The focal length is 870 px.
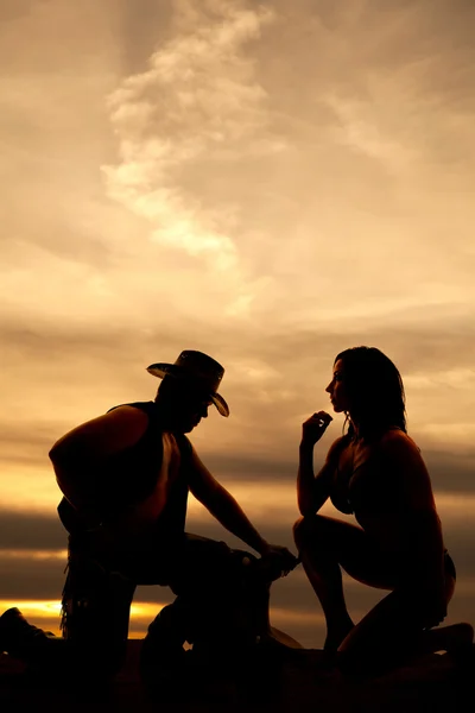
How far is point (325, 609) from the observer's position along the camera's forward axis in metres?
6.36

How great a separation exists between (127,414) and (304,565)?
178cm

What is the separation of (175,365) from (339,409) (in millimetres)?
1288

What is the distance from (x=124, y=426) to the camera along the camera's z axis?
19.2ft

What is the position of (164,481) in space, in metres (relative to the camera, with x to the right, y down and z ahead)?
(-0.52, 0.89, 6.19)

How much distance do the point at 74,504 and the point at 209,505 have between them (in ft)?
4.55

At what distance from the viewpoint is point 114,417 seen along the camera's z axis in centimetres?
588

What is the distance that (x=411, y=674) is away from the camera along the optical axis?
598cm

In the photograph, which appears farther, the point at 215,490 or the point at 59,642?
the point at 215,490

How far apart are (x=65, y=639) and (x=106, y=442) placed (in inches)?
50.5

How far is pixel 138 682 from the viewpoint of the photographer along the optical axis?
5.55m

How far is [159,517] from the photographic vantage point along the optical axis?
616 centimetres

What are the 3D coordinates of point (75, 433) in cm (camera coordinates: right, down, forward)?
(-105, 50, 565)

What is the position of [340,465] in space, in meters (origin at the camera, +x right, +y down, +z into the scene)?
(0.77, 0.82, 6.56)

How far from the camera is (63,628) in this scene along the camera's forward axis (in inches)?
229

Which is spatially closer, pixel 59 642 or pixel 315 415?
pixel 59 642

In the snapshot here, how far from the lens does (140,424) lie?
5.97 m

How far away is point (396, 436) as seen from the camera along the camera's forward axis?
6184mm

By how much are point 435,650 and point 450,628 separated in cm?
19

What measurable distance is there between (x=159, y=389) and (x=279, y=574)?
1567 mm
